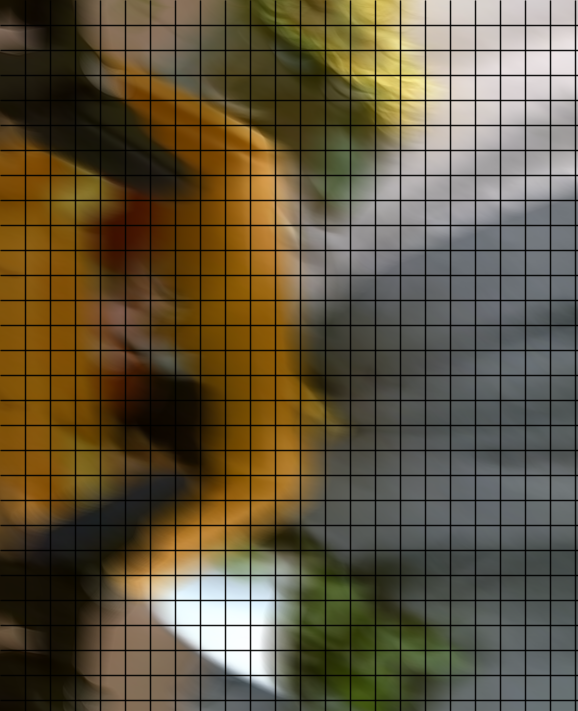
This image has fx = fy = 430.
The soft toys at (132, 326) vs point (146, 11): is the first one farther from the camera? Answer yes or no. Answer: No.
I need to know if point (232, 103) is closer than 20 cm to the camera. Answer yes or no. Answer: No.
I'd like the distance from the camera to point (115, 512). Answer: 8.4 cm.
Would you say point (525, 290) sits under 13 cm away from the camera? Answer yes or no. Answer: No.
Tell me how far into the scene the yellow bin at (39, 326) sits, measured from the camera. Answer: 21.2 cm.
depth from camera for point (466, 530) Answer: 32.2 cm.
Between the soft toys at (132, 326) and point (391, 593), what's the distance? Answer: 37.3 cm.
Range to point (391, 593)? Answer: 40.1 cm.
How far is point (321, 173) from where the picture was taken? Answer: 39.4 cm.
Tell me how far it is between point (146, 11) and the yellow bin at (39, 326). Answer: 41.3 cm.
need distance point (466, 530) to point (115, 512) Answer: 32.6 cm.
